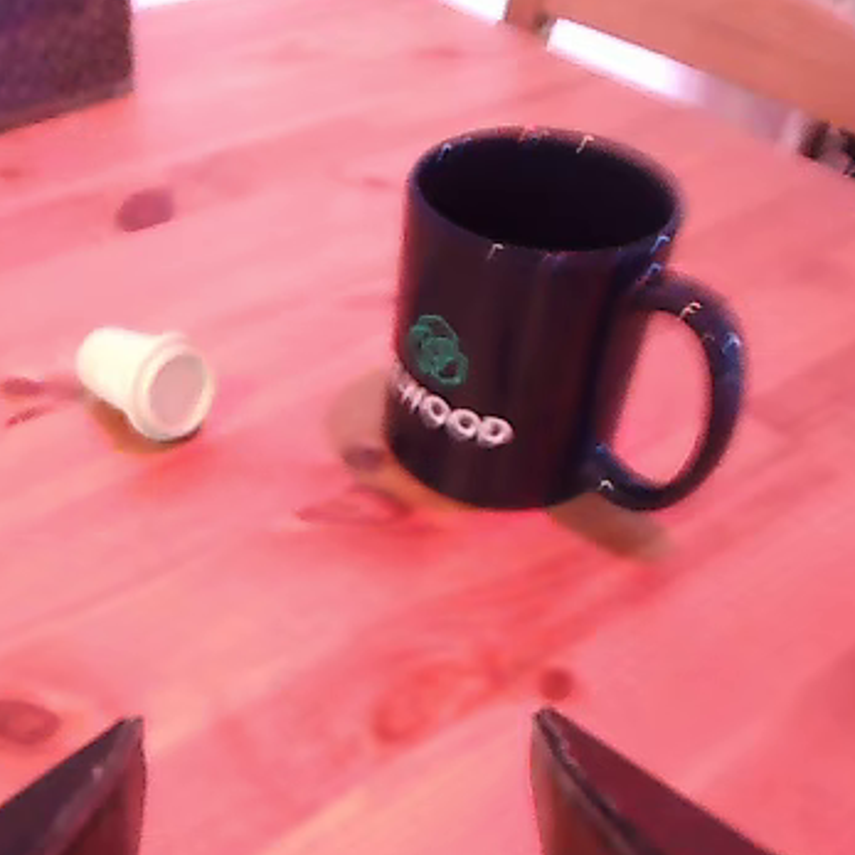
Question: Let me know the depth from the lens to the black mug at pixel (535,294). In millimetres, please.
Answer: 317 mm, roughly.

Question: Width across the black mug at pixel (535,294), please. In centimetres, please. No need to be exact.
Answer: My estimate is 10 cm.

